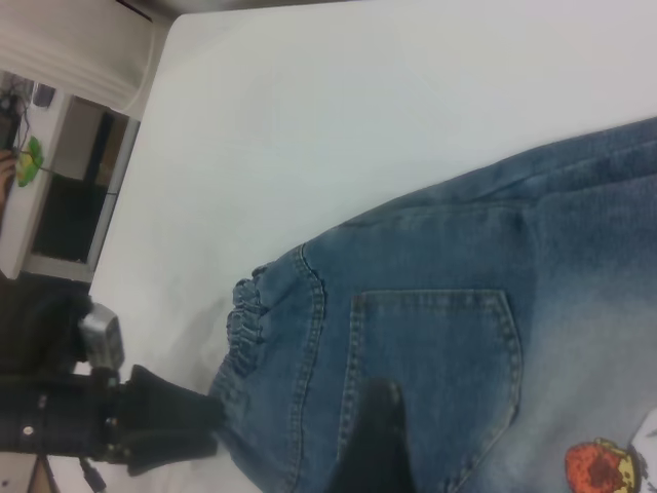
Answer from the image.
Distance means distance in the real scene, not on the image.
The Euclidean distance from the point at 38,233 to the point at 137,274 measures 121 cm.
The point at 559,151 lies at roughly 33 cm from the camera.
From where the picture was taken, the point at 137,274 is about 71 cm away.
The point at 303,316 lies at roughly 44 cm from the camera.
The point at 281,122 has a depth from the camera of 55 cm.
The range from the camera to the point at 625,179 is 30 cm.
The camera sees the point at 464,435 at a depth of 34 cm.
